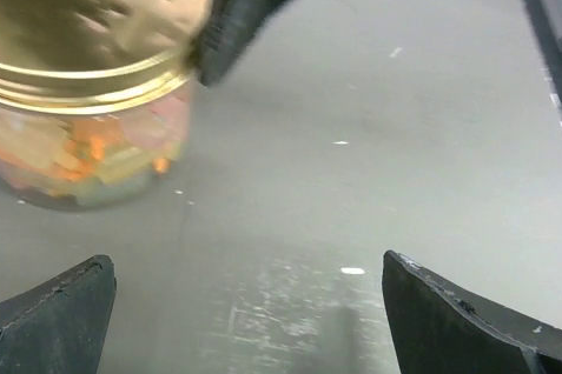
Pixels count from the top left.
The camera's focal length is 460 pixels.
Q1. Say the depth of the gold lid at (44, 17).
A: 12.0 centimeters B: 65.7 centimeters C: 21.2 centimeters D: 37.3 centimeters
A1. A

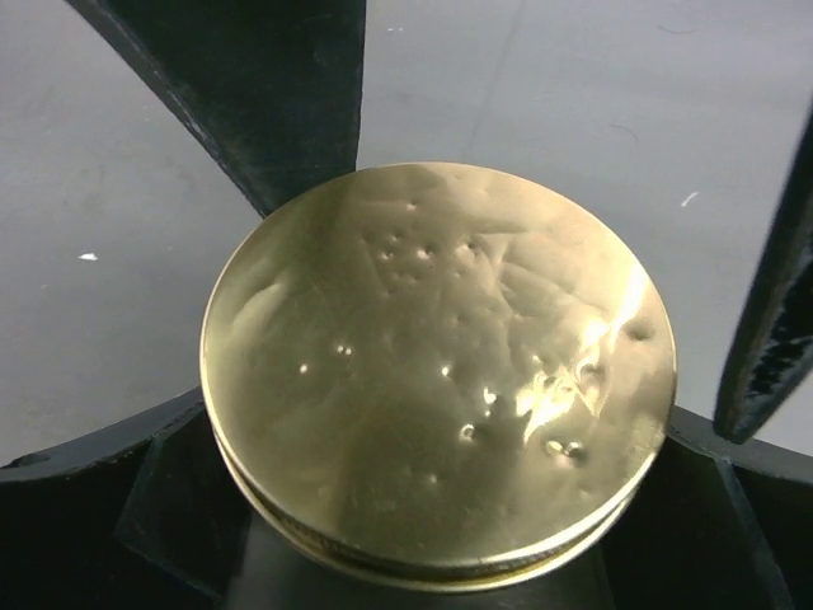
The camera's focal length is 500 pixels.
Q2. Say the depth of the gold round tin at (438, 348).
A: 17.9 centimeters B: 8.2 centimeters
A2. B

